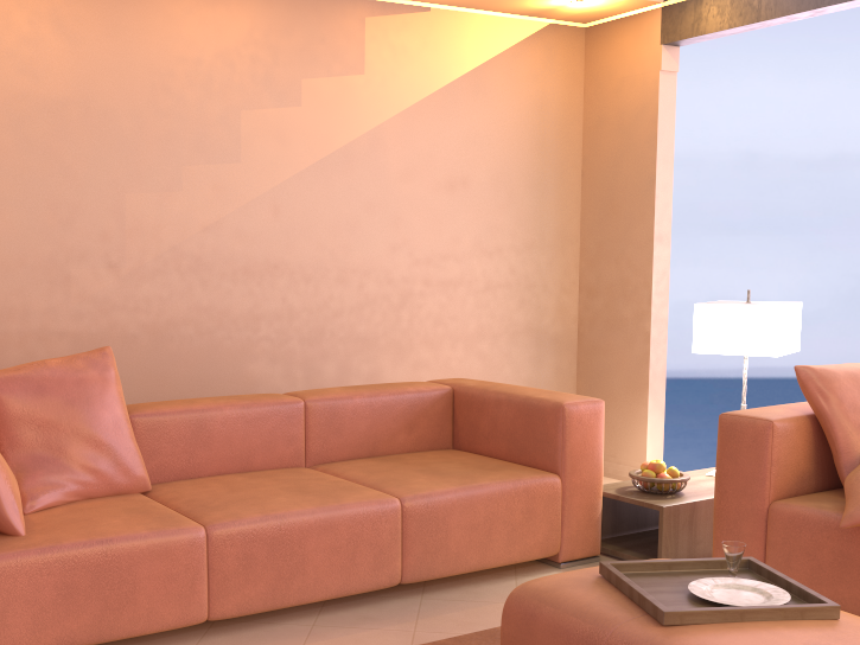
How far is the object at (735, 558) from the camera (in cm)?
284.2
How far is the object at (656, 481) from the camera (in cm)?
427.0
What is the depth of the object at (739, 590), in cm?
266.5
